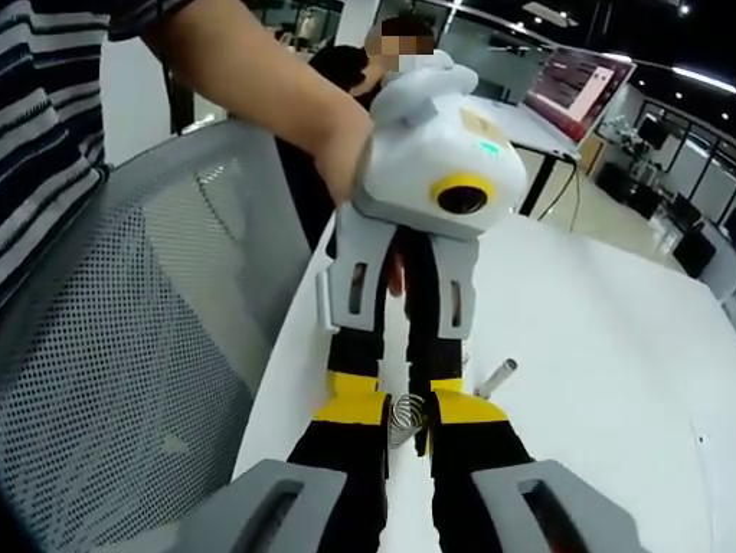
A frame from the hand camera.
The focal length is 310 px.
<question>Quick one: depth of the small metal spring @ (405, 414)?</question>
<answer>Approximately 12.1 centimeters.</answer>
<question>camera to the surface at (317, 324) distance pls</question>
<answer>Approximately 28.9 centimeters.</answer>
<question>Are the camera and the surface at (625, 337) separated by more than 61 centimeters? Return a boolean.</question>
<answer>False</answer>
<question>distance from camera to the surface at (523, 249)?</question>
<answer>Approximately 45.3 centimeters.</answer>
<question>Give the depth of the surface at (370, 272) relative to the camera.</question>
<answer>Approximately 15.2 centimeters.</answer>
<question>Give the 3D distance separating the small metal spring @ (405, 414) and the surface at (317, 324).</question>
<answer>Approximately 18.0 centimeters.</answer>
